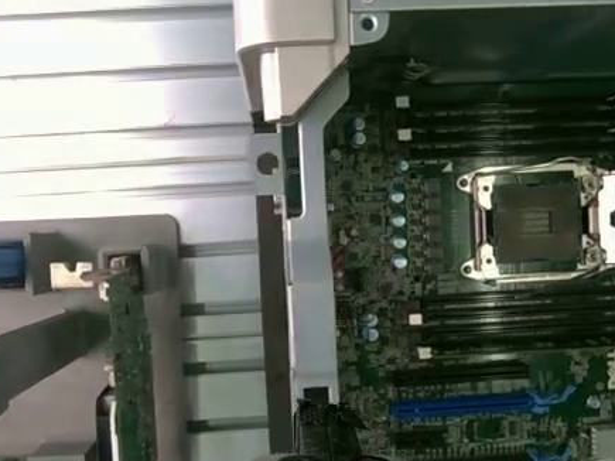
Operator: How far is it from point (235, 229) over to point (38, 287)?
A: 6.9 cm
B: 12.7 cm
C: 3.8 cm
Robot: B
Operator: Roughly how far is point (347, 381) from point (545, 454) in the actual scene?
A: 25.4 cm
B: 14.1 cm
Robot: B
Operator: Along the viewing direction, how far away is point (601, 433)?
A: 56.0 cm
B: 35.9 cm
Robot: B
